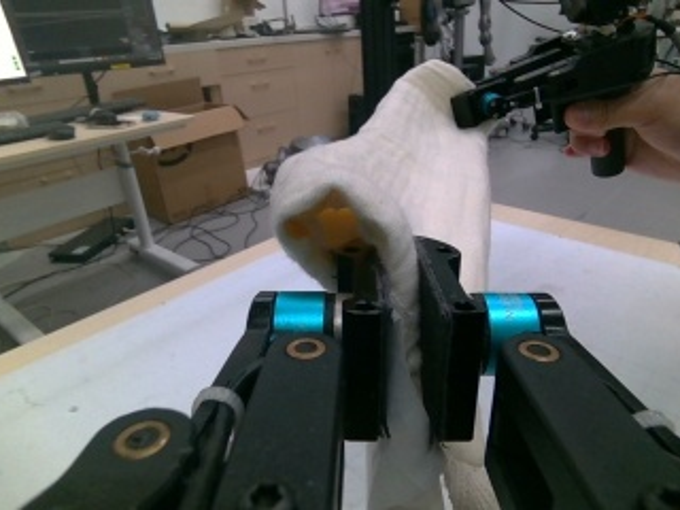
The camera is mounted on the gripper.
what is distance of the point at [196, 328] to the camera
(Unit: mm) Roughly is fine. 448 mm, roughly.
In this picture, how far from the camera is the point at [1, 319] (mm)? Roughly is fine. The depth is 1619 mm.
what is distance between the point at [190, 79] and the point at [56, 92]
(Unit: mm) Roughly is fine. About 704 mm apart.
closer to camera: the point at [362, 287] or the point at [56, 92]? The point at [362, 287] is in front.
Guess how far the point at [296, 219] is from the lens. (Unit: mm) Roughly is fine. 118 mm or so.
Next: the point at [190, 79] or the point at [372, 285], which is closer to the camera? The point at [372, 285], by the look of it.
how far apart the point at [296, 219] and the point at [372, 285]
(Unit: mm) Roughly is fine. Best guess: 31 mm.
